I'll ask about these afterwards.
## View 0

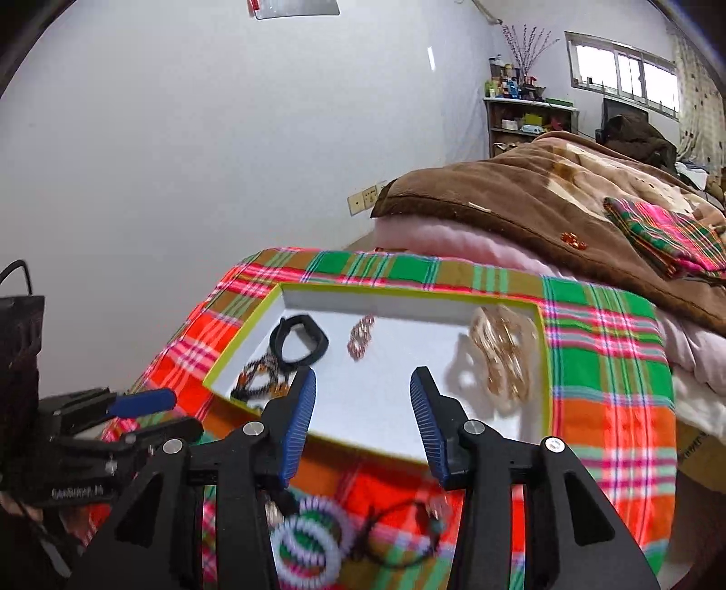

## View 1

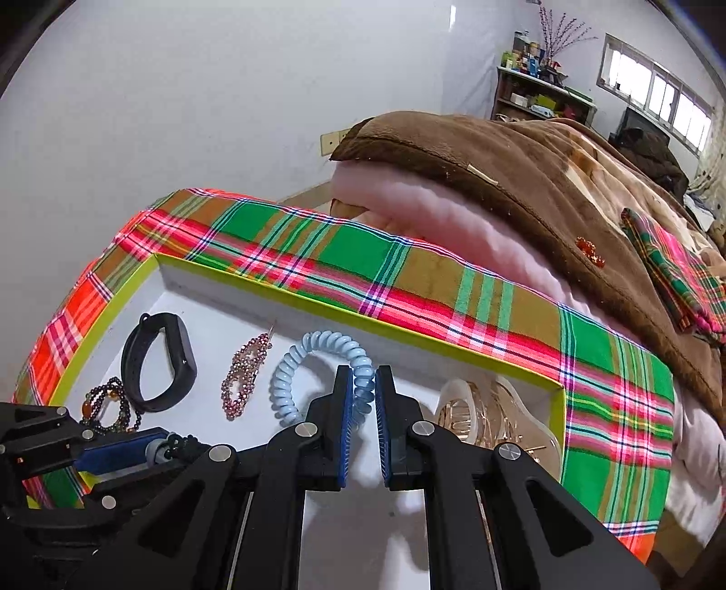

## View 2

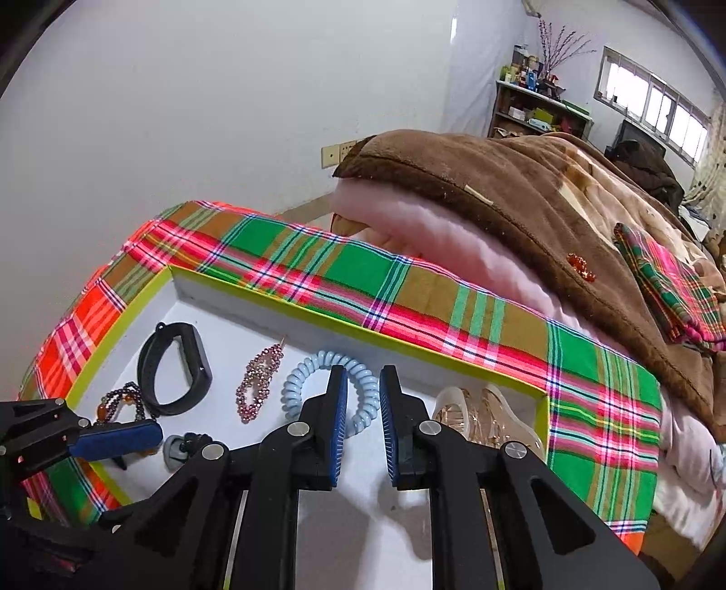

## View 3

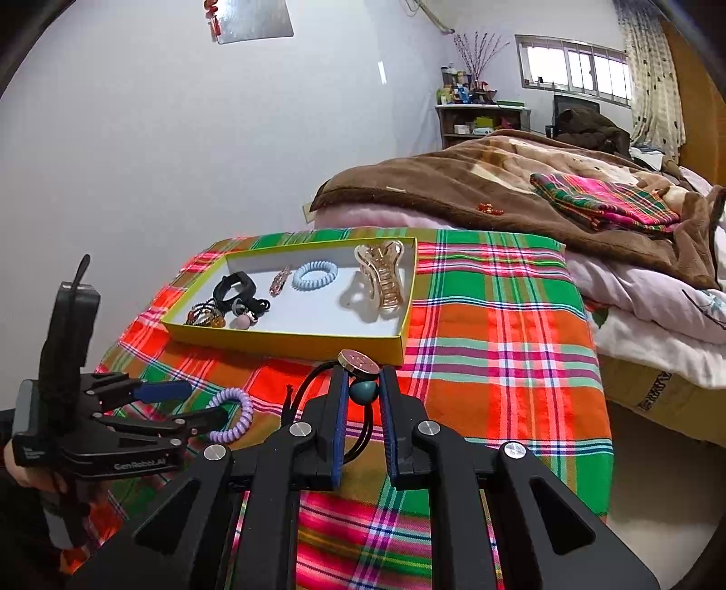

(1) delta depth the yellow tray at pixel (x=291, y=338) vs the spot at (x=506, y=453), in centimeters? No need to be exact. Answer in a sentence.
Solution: The yellow tray at pixel (x=291, y=338) is more remote from the camera than the spot at (x=506, y=453) by 15cm.
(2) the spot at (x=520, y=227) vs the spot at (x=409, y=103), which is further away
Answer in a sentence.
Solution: Between the spot at (x=520, y=227) and the spot at (x=409, y=103), the one lying at greater depth is the spot at (x=409, y=103).
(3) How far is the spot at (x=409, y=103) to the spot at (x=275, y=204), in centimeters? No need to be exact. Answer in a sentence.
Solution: The spot at (x=409, y=103) and the spot at (x=275, y=204) sit about 128cm from each other.
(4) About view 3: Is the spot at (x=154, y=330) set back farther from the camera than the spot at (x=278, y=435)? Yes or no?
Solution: yes
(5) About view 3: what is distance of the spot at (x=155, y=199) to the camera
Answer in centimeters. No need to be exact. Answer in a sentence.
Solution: The depth of the spot at (x=155, y=199) is 73cm.
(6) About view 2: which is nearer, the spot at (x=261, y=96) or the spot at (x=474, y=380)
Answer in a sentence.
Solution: Of the spot at (x=261, y=96) and the spot at (x=474, y=380), the one in front from the camera's view is the spot at (x=474, y=380).
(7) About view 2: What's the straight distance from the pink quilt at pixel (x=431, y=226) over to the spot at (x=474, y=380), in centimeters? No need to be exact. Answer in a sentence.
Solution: The straight-line distance between the pink quilt at pixel (x=431, y=226) and the spot at (x=474, y=380) is 21cm.
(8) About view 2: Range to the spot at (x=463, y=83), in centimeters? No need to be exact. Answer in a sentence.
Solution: Looking through the camera, the spot at (x=463, y=83) is about 118cm away.
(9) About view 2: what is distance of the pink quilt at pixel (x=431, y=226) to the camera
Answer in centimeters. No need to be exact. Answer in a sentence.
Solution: The estimated depth of the pink quilt at pixel (x=431, y=226) from the camera is 31cm.
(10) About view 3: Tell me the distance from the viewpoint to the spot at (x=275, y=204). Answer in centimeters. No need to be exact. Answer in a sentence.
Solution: Relative to the camera, the spot at (x=275, y=204) sits at a depth of 114cm.
